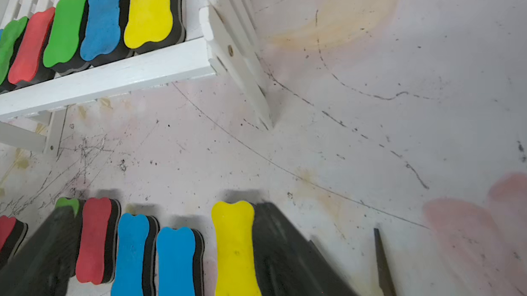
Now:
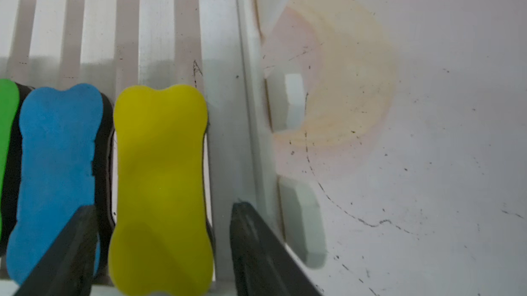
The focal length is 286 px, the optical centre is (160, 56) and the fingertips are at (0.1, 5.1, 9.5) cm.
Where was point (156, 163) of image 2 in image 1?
out of view
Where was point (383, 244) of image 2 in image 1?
[401, 112]
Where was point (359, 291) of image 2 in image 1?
[381, 155]
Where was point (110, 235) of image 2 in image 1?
[125, 26]
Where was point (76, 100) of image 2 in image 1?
out of view
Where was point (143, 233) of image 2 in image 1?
[140, 19]
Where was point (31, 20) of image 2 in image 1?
out of view
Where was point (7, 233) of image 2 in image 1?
[81, 42]
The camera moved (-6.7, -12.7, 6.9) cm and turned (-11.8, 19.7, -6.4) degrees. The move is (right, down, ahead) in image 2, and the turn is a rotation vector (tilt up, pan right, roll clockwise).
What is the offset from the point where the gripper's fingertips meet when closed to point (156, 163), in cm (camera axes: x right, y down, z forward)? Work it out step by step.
Same point in image 1: out of view, so can't triangulate
Depth by eye ≈ 11.0 cm
Right of the camera ≈ -0.1 cm
Down from the camera ≈ 3.8 cm
Offset = (right, down, depth) − fingertips = (-0.1, 3.8, 11.0) − (0.1, 5.1, 9.5) = (-0.2, -1.3, 1.5) cm
Would the fingertips close on that exact spot? no
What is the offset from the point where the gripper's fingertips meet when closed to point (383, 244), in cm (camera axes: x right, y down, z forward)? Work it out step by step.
Same point in image 1: (401, 112)
Lens distortion: small
With the camera's turn undone = (401, 112) rotated by (11.8, -19.7, 6.4) degrees = (260, 64)
Disparity in y = 64 − 244 = -180 px
Pixels from centre = 64 − 56 = 8 px
Depth = (focal length × move down − pixels from centre × move ahead) / disparity = (286 × (-12.7) − 8 × 6.9) / (-180) = (-3632.2 − 55.2) / (-180) = -3687.4 / (-180) = 20.5 cm
Right of the camera ≈ 16.1 cm
Down from the camera ≈ 12.6 cm
Offset = (right, down, depth) − fingertips = (16.1, 12.6, 20.5) − (0.1, 5.1, 9.5) = (16.0, 7.5, 11.0) cm
Would the fingertips close on that exact spot? no
